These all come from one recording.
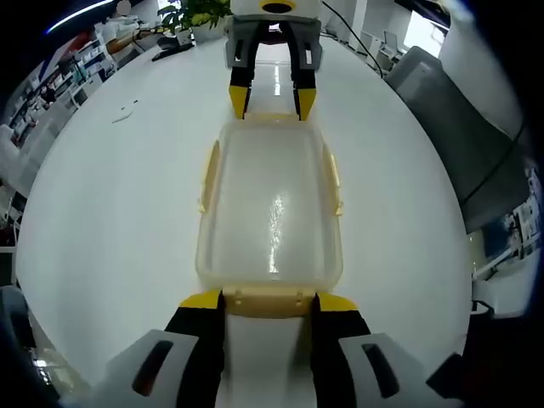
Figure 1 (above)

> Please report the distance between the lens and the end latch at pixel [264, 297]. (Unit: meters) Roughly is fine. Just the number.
0.11
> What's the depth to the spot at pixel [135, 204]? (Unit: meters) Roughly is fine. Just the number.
0.15
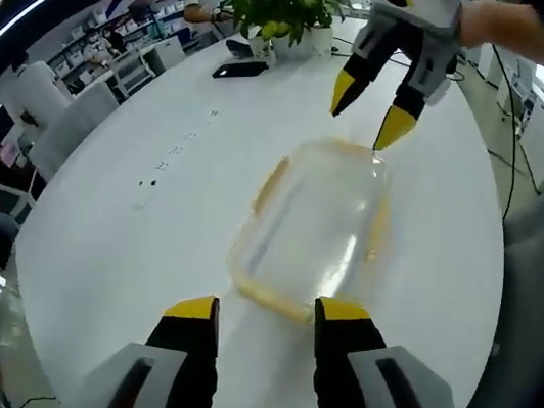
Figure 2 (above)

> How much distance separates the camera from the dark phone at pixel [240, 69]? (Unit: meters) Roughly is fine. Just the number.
0.56
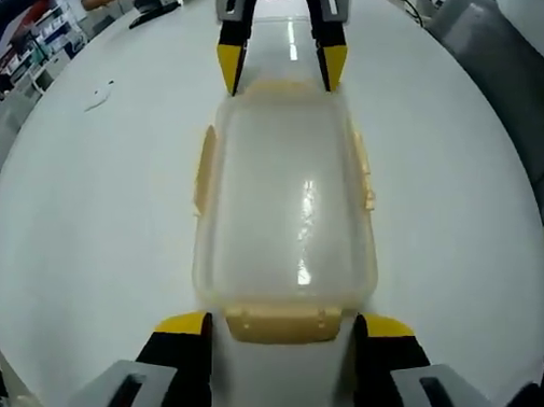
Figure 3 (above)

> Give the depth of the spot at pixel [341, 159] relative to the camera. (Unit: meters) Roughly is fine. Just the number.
0.16
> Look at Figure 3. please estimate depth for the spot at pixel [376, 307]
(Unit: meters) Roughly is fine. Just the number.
0.12
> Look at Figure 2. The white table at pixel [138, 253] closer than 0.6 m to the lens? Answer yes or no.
Yes
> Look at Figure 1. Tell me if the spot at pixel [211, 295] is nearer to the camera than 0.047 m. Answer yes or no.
No
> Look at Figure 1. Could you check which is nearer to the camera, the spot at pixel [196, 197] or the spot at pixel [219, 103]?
spot at pixel [196, 197]
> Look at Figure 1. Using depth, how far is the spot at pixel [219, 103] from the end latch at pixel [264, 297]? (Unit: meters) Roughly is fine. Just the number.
0.25
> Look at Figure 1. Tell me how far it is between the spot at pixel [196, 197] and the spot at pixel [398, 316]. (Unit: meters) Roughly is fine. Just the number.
0.22
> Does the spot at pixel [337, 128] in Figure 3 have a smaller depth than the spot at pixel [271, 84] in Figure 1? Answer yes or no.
Yes
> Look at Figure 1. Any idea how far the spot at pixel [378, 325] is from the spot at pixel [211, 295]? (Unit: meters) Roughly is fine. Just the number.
0.14
